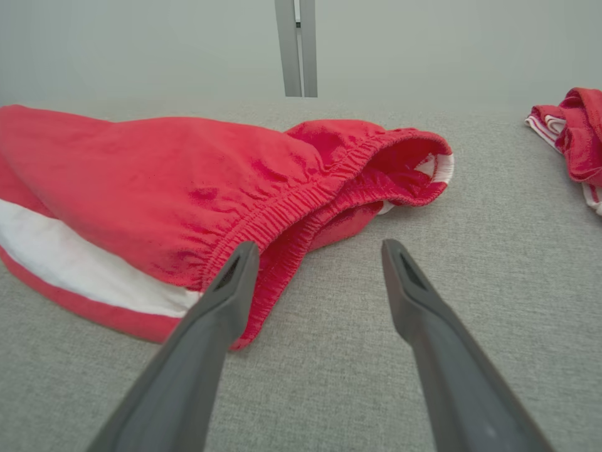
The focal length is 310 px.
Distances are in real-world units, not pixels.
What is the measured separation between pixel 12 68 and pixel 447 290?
3.987 feet

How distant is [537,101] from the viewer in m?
0.598

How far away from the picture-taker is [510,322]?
0.514 ft

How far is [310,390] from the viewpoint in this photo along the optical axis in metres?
0.144

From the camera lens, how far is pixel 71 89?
847 millimetres

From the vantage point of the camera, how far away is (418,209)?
0.710 feet

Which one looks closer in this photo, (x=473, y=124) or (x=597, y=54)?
(x=473, y=124)

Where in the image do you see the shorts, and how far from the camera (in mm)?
(157,194), 167 mm

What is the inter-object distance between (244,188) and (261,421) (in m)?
0.111

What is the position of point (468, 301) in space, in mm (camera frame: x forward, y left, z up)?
(166, -91, -41)

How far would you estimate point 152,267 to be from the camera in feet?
0.483

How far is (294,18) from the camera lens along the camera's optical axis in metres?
0.614

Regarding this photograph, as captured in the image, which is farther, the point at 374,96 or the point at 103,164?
the point at 374,96

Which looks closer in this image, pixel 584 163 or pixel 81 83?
pixel 584 163

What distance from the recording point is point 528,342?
14.9cm

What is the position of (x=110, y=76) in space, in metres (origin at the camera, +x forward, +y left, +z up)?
(0.794, 0.494, 0.385)

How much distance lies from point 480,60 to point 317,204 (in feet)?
2.019

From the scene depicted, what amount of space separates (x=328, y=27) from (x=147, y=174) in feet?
1.906
